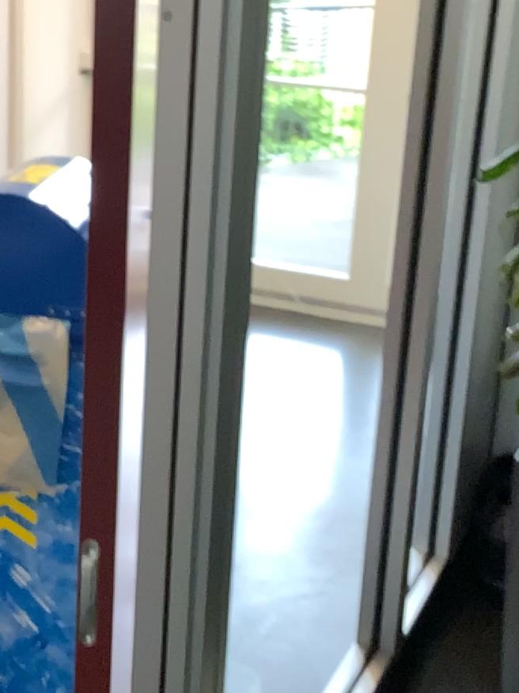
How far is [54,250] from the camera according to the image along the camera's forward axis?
231cm

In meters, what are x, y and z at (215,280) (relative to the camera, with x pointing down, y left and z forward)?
(-0.07, 0.05, 1.44)

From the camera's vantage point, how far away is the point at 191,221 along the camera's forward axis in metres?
1.42

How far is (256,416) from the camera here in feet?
9.87

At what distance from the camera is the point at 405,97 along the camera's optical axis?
2422 mm

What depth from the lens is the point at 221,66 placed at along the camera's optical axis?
135 cm

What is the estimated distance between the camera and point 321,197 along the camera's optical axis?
2555mm

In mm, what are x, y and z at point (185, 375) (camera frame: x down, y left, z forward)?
(34, 87, 1506)

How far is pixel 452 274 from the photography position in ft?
8.33

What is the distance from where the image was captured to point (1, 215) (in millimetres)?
2343

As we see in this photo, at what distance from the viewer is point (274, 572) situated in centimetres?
307

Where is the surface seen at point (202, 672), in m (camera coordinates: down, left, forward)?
(0.42, 0.07, 1.67)
